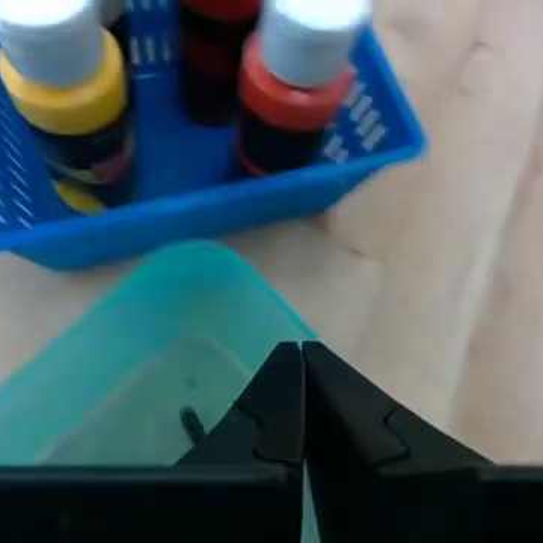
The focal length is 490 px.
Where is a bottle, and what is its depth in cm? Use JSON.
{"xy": [59, 55], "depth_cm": 11.9}
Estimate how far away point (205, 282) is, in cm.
19.7
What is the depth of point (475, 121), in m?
0.252
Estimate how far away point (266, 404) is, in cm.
7.4
